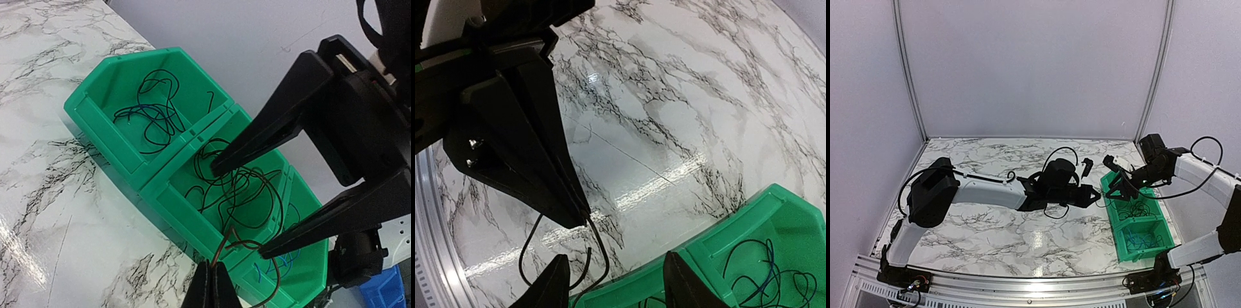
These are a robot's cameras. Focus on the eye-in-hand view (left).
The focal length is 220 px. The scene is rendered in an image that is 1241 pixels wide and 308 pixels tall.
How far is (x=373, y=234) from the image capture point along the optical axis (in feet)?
0.819

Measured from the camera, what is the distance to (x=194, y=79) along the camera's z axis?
0.295 metres

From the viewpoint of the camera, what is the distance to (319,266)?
0.241m

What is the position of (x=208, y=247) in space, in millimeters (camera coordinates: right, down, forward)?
(-1, 86, 198)

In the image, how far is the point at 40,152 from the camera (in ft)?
0.560

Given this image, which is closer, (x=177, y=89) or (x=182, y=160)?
(x=182, y=160)

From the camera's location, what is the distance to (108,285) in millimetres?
154

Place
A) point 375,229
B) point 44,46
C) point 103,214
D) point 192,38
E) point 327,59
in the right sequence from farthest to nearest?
1. point 192,38
2. point 375,229
3. point 44,46
4. point 103,214
5. point 327,59

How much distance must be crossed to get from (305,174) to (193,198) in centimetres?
31.6

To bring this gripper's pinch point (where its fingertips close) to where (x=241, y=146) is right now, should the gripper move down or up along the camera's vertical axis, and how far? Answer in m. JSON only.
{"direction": "up", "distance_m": 0.058}

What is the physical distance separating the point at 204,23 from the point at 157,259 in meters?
0.431

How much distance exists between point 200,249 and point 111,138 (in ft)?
0.446

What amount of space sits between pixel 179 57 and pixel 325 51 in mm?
232

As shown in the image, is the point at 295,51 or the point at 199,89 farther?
the point at 295,51

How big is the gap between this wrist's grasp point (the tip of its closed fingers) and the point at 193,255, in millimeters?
143

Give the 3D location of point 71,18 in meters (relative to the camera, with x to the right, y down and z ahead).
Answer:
(-0.257, -0.262, 0.289)

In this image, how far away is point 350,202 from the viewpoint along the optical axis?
0.081m

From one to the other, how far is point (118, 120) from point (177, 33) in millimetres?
289

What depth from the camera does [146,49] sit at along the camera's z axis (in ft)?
1.250

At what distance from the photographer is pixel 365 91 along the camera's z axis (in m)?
0.081

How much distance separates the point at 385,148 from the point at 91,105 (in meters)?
0.229

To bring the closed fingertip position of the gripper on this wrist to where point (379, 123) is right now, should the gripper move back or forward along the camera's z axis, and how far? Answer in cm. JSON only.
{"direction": "back", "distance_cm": 1.7}

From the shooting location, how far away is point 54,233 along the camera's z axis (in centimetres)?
14.6

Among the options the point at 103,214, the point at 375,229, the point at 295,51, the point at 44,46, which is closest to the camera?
the point at 103,214

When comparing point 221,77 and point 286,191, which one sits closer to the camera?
point 286,191

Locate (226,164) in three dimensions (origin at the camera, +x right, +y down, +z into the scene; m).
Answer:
(0.008, 0.003, 0.108)

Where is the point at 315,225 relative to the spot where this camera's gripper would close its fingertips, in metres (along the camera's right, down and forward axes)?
(0.046, -0.023, -0.008)
